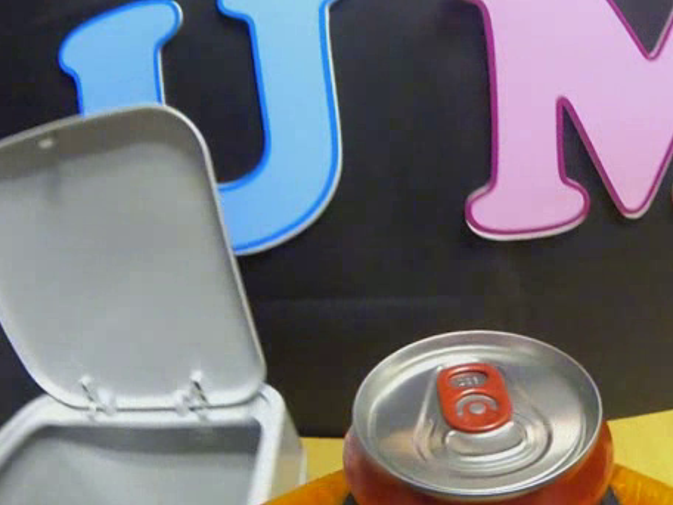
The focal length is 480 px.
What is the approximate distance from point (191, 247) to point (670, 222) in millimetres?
430

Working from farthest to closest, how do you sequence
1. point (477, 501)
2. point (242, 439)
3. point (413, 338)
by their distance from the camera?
point (413, 338) → point (242, 439) → point (477, 501)

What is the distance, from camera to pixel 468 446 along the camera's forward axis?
0.086 metres

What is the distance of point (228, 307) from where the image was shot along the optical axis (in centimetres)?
27.5

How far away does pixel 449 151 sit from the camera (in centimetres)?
41.0

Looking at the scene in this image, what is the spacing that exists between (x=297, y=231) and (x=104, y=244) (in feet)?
0.771

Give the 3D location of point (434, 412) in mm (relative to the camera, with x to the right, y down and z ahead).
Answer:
(20, 40, 96)

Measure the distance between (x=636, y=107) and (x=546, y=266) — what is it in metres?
0.202

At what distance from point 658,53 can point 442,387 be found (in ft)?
1.363

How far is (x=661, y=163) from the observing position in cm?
35.9

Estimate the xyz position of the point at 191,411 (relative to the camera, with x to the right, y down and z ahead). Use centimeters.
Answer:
(-11.0, 12.3, 31.0)

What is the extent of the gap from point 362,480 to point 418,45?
390 millimetres

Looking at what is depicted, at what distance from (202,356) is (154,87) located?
31.1 cm

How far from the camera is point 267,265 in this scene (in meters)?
0.501

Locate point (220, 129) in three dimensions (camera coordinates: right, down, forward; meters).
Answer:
(-0.120, -0.133, 0.443)

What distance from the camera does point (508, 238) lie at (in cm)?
43.1

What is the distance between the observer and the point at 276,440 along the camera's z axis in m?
0.242

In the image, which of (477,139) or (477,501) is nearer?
(477,501)

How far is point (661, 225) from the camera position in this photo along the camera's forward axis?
1.268 ft

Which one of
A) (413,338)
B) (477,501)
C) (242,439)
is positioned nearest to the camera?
(477,501)

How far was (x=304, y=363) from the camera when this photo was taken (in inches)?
21.99

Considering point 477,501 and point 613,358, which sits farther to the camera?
point 613,358

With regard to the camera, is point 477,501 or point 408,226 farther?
point 408,226
